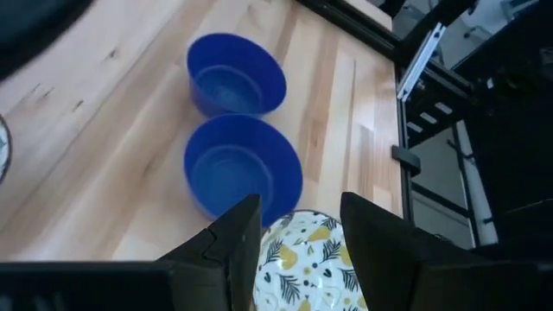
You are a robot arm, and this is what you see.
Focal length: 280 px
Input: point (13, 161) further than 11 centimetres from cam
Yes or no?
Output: yes
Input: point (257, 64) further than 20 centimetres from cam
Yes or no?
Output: yes
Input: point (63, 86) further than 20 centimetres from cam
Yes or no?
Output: yes
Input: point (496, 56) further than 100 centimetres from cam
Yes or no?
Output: yes
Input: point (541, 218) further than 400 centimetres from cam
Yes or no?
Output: no
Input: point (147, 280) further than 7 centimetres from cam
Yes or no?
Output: no
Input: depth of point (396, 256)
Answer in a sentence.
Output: I'd say 6.8 centimetres.
